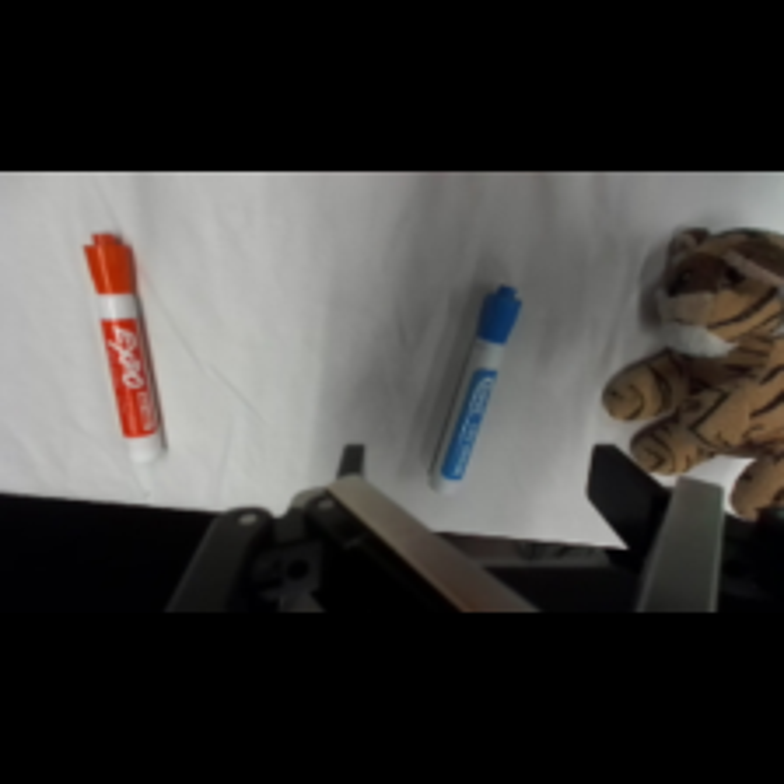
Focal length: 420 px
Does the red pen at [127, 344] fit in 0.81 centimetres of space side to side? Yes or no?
no

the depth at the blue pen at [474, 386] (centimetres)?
That's 23.6 centimetres.

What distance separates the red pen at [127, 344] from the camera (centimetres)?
The depth is 22.4 centimetres.

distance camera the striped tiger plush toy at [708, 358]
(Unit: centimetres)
Roughly 20.4 centimetres from the viewpoint.

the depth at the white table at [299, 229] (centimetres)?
That's 21.9 centimetres.

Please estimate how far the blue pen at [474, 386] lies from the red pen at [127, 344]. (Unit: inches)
7.4 inches

